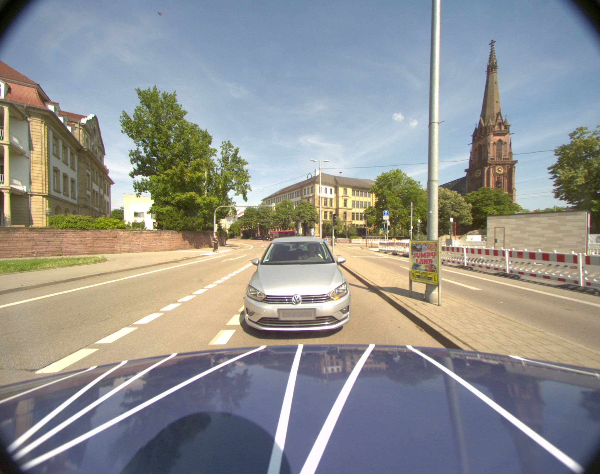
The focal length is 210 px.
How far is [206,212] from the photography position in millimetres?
26317

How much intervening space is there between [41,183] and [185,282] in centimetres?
2967

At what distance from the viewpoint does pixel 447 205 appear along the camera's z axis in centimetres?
5520

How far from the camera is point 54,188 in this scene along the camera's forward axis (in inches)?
1000

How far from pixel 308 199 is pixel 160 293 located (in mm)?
68656

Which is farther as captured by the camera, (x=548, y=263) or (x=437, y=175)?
(x=548, y=263)

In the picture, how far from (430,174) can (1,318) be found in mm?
9800

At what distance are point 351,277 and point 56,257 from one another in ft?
73.3

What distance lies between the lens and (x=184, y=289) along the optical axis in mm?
7169

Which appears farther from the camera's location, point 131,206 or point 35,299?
point 131,206

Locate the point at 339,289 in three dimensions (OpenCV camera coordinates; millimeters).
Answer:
(616, 804, 3390)

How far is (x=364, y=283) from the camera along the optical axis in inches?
269

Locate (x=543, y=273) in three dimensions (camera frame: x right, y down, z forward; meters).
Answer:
(10.87, 1.52, 9.44)

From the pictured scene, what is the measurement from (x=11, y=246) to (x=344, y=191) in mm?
74716

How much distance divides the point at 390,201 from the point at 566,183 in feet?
95.6

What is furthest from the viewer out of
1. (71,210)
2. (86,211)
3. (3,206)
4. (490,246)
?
(86,211)

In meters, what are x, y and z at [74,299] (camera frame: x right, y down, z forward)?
(-6.68, 1.77, 6.22)

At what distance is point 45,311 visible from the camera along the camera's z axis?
17.0ft

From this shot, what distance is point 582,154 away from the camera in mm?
38321

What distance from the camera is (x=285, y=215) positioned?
70.7 m

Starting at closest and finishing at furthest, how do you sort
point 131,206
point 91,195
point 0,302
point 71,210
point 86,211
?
point 0,302, point 71,210, point 86,211, point 91,195, point 131,206

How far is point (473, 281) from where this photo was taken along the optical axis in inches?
308

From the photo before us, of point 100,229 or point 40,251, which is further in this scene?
point 100,229
